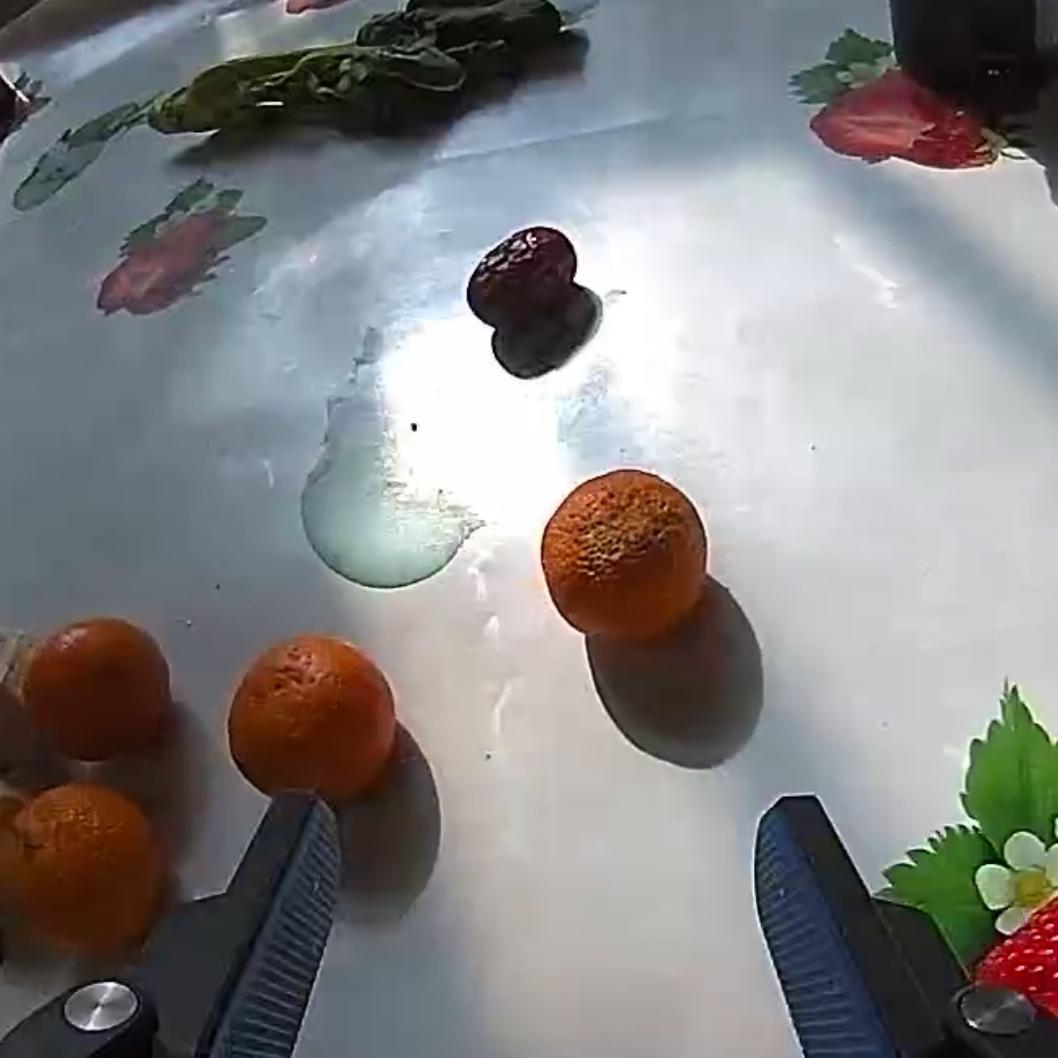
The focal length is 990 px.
**Question:** how wide the orange at (622, 553) is? Measure in metres. Roughly is fine.
**Answer:** 0.03 meters

**Question:** Looking at this photo, is the orange at (622, 553) or the black pot at (973, 13) farther from where the picture was taken?
**Answer:** the black pot

